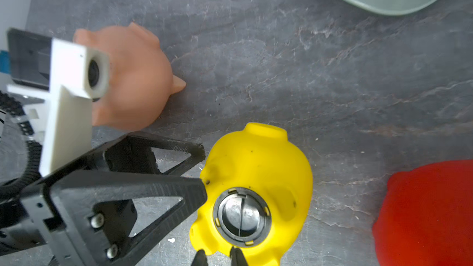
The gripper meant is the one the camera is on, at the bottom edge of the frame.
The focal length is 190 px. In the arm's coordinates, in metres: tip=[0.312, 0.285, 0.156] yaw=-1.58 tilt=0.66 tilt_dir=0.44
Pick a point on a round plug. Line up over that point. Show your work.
Round plug: pixel (241, 215)
Spot straight below the gripper: (241, 228)
Offset right in the picture ≈ 0.000 m
Offset up in the picture ≈ 0.010 m
Picture right, in the arm's axes = (cos(yaw), sin(yaw)) = (cos(-1.58), sin(-1.58)) = (-0.009, -1.000)
Picture up, in the arm's axes = (-sin(yaw), cos(yaw)) = (1.000, -0.009)
Move = offset right × picture right + offset up × picture up = 0.000 × (-0.009, -1.000) + 0.010 × (1.000, -0.009) = (0.010, 0.000) m
Target = tip + move = (0.312, 0.285) + (0.010, 0.000) = (0.322, 0.285) m
Distance to move = √(0.010² + 0.000²) = 0.010 m
Lined up before moving (within 0.02 m)? 0.010 < 0.02, so yes
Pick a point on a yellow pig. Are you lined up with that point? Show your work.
Yellow pig: pixel (257, 188)
Spot straight below the gripper: (241, 228)
Offset right in the picture ≈ 0.014 m
Offset up in the picture ≈ 0.031 m
Picture right, in the arm's axes = (cos(yaw), sin(yaw)) = (cos(-1.58), sin(-1.58)) = (-0.009, -1.000)
Picture up, in the arm's axes = (-sin(yaw), cos(yaw)) = (1.000, -0.009)
Move = offset right × picture right + offset up × picture up = 0.014 × (-0.009, -1.000) + 0.031 × (1.000, -0.009) = (0.031, -0.014) m
Target = tip + move = (0.312, 0.285) + (0.031, -0.014) = (0.343, 0.271) m
Distance to move = √(0.031² + (-0.014)²) = 0.034 m
Lined up (within 0.02 m)? 0.034 ≥ 0.02, so no
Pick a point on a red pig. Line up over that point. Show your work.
Red pig: pixel (432, 239)
Spot straight below the gripper: (241, 228)
Offset right in the picture ≈ 0.121 m
Offset up in the picture ≈ 0.003 m
Picture right, in the arm's axes = (cos(yaw), sin(yaw)) = (cos(-1.58), sin(-1.58)) = (-0.009, -1.000)
Picture up, in the arm's axes = (-sin(yaw), cos(yaw)) = (1.000, -0.009)
Move = offset right × picture right + offset up × picture up = 0.121 × (-0.009, -1.000) + 0.003 × (1.000, -0.009) = (0.002, -0.121) m
Target = tip + move = (0.312, 0.285) + (0.002, -0.121) = (0.314, 0.164) m
Distance to move = √(0.002² + (-0.121)²) = 0.121 m
Lined up before moving (within 0.02 m)? 0.121 ≥ 0.02, so no
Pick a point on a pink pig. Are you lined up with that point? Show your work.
Pink pig: pixel (136, 78)
Spot straight below the gripper: (241, 228)
Offset right in the picture ≈ -0.113 m
Offset up in the picture ≈ 0.134 m
Picture right, in the arm's axes = (cos(yaw), sin(yaw)) = (cos(-1.58), sin(-1.58)) = (-0.009, -1.000)
Picture up, in the arm's axes = (-sin(yaw), cos(yaw)) = (1.000, -0.009)
Move = offset right × picture right + offset up × picture up = -0.113 × (-0.009, -1.000) + 0.134 × (1.000, -0.009) = (0.135, 0.112) m
Target = tip + move = (0.312, 0.285) + (0.135, 0.112) = (0.447, 0.397) m
Distance to move = √(0.135² + 0.112²) = 0.175 m
Lined up (within 0.02 m)? 0.175 ≥ 0.02, so no
